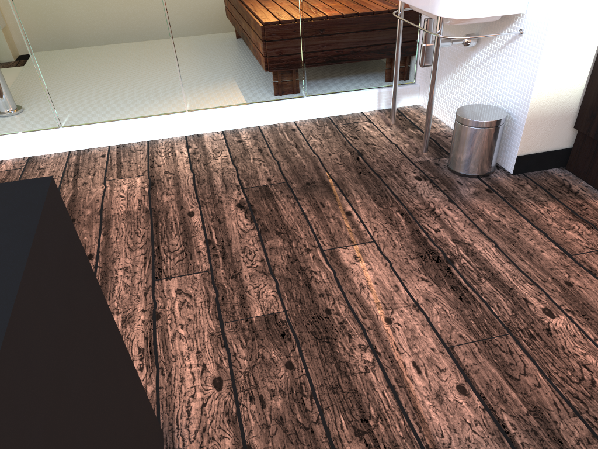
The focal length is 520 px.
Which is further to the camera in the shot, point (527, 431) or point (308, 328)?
point (308, 328)

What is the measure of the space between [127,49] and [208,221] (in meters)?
1.13

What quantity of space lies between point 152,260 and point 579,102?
1.92 m

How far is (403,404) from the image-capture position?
1.40 metres

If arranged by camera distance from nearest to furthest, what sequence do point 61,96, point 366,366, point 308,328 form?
point 366,366 < point 308,328 < point 61,96

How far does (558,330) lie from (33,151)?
2675 millimetres

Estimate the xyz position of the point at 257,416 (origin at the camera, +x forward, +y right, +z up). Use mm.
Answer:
(1397, -111, -462)

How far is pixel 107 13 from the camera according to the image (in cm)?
254

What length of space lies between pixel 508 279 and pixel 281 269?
80 cm

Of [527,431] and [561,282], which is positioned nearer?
[527,431]

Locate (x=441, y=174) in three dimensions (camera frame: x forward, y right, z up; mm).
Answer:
(2446, 672, 334)

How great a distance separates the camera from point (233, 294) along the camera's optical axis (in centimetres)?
180

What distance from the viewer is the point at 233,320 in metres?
1.70

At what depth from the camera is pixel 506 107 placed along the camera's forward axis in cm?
236

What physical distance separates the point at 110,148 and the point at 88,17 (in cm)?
67

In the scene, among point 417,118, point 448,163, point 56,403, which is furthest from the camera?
point 417,118

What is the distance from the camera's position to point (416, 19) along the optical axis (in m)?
2.93

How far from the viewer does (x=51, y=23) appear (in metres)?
2.51

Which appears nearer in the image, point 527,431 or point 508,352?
point 527,431

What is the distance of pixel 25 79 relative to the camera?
8.60 feet

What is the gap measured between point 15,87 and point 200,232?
4.51 ft

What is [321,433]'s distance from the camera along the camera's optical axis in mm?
1348

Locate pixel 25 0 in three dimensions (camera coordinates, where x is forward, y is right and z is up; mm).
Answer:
(2428, -1281, 1148)
